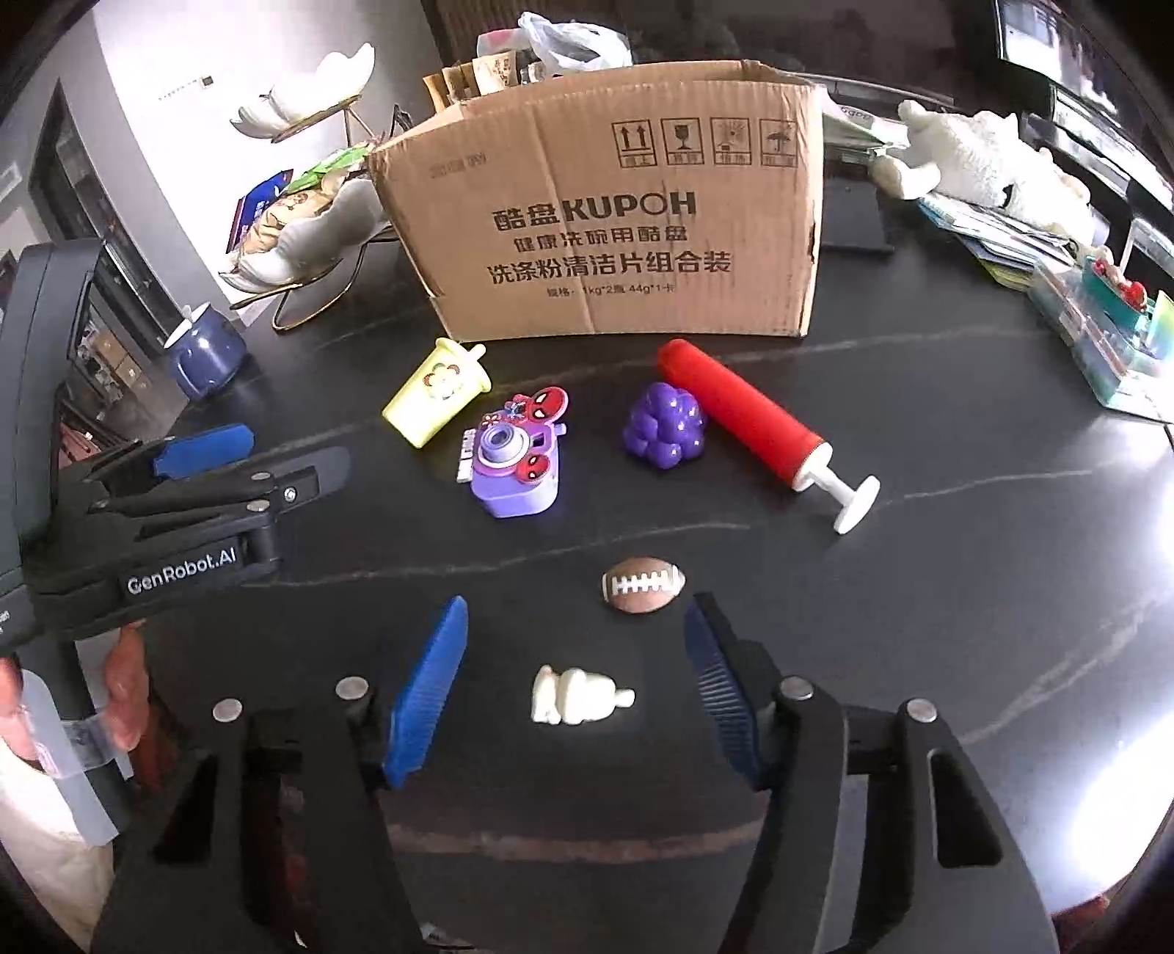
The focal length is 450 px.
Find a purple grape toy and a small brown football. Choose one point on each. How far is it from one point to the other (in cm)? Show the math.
Purple grape toy: at (666, 422), depth: about 19.2 cm
Small brown football: at (642, 584), depth: about 15.9 cm
Difference in the image plane: about 6.5 cm
Depth difference = 19.2 - 15.9 = 3.3 cm
Distance = sqrt(difference in the image plane^2 + depth difference^2) = sqrt(6.5^2 + 3.3^2) = 7.3 cm
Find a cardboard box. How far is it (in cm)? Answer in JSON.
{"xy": [658, 197], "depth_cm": 18.2}
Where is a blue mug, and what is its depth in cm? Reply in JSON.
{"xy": [205, 349], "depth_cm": 36.3}
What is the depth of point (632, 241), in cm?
20.7
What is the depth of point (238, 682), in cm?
18.8
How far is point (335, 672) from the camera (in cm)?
18.2
